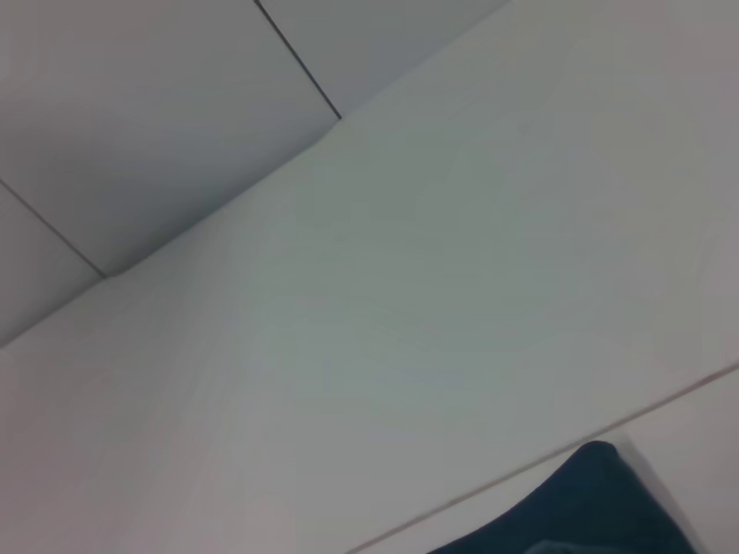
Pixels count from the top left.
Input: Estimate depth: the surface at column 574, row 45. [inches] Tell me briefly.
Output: Around 25.2 in.
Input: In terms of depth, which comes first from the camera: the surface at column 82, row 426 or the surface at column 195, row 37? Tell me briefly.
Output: The surface at column 82, row 426.
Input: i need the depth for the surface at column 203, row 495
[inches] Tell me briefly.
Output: Maybe 19.0 in.
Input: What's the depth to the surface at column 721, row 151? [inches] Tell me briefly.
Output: 16.6 in, roughly.
